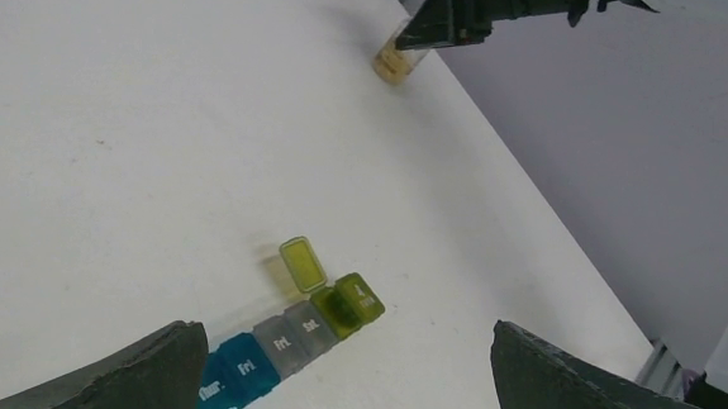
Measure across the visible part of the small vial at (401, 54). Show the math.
True size ≈ 4.9 cm
Edges: (387, 42), (416, 66)
Size in the image = √((416 - 387)² + (66 - 42)²) = 38 px
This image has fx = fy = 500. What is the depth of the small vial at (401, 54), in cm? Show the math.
Distance = focal length × true size / size in the image = 500 × 4.9 / 38 = 64.5 cm
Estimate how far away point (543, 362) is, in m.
0.108
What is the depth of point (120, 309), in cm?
29.9
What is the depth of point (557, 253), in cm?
67.8
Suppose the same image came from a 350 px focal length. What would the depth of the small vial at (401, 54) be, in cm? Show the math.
Distance = focal length × true size / size in the image = 350 × 4.9 / 38 = 45.1 cm
